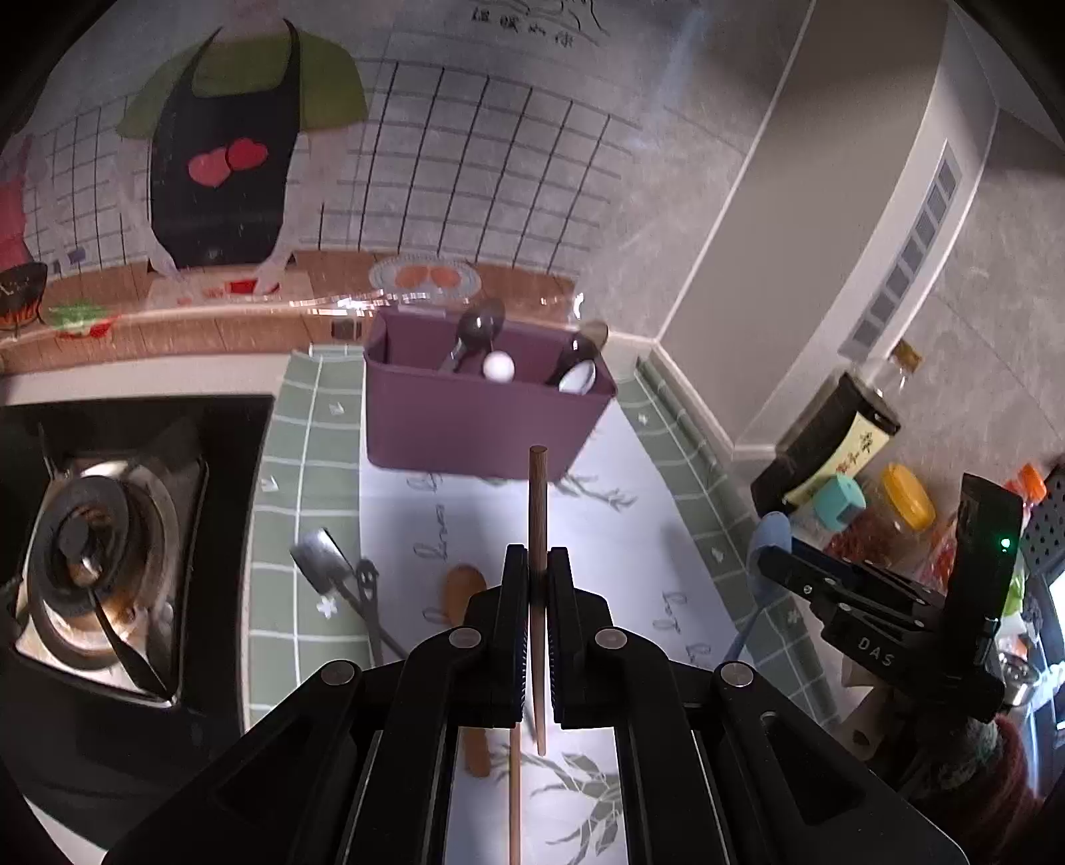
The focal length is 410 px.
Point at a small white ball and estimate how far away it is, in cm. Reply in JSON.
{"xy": [497, 367], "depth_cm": 27.3}
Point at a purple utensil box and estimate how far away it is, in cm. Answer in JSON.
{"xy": [460, 422], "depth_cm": 29.6}
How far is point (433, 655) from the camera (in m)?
0.065
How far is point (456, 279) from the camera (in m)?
0.395
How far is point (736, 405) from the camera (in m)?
0.408
